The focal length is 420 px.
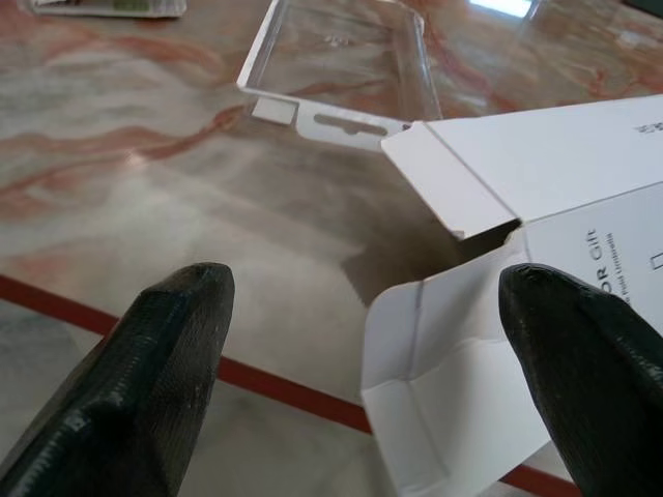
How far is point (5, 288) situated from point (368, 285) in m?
0.12

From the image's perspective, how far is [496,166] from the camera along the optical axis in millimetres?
153

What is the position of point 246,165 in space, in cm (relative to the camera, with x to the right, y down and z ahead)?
(-3.8, -3.6, 18.1)

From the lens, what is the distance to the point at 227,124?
19.9 centimetres

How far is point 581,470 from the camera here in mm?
70

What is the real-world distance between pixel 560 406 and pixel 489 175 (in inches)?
3.62

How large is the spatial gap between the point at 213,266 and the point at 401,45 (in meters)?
0.27

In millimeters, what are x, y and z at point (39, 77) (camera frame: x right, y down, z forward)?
(-140, -82, 199)

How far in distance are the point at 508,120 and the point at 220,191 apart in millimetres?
124

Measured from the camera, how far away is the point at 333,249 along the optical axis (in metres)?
0.16

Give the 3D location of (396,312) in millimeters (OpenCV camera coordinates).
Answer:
(16, 16, 108)

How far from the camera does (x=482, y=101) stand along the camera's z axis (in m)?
0.27

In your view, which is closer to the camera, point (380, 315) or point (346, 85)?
point (380, 315)

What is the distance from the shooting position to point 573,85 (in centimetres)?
31.3

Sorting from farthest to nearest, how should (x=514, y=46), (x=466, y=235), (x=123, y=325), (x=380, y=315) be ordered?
(x=514, y=46)
(x=466, y=235)
(x=380, y=315)
(x=123, y=325)

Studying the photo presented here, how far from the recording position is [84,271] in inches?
5.24

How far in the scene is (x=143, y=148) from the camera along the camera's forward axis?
177 mm

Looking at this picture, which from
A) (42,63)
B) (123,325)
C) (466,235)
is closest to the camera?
(123,325)

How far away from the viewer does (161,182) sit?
0.544 feet

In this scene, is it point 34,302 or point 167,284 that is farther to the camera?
point 34,302

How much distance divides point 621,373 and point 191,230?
0.435ft

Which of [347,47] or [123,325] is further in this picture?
[347,47]

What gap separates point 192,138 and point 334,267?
0.303ft
